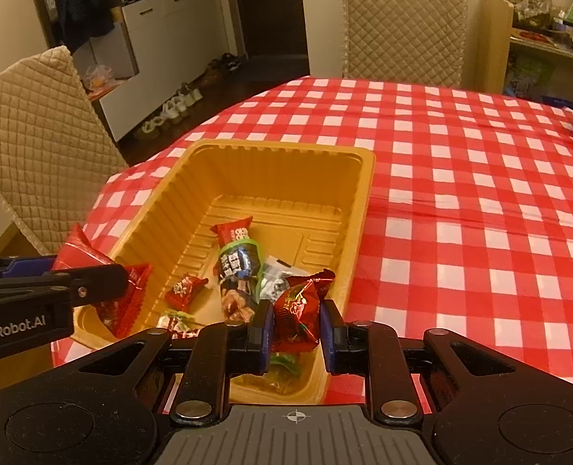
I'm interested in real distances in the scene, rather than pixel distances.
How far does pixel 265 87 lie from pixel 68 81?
196.2 centimetres

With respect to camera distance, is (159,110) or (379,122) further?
(159,110)

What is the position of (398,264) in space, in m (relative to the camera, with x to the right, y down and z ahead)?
(0.106, 0.031, 0.322)

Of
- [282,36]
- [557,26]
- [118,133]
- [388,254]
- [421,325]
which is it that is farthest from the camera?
[282,36]

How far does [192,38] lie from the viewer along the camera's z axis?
7.972 feet

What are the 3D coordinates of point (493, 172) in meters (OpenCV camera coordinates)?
(0.275, -0.079, 0.403)

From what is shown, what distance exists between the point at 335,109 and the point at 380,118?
0.078m

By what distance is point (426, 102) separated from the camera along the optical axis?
1.806 ft

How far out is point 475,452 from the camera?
0.136 feet

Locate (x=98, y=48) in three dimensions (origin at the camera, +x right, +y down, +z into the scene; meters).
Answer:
(-1.257, -1.204, 1.842)

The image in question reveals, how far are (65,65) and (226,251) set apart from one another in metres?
0.844

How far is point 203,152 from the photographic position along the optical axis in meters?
0.395

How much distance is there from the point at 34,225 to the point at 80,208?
178mm

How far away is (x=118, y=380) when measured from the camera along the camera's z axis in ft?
0.207

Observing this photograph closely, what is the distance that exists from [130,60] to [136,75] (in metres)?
0.124

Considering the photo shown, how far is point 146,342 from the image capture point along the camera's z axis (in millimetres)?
85

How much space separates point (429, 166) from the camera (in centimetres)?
42.3

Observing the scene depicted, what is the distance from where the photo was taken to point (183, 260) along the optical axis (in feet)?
1.176

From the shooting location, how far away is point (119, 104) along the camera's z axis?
6.317 feet

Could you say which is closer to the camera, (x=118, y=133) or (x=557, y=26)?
(x=557, y=26)

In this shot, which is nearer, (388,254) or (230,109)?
(388,254)

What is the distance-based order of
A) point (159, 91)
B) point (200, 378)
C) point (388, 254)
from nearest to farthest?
point (200, 378) → point (388, 254) → point (159, 91)

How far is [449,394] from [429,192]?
36.0cm
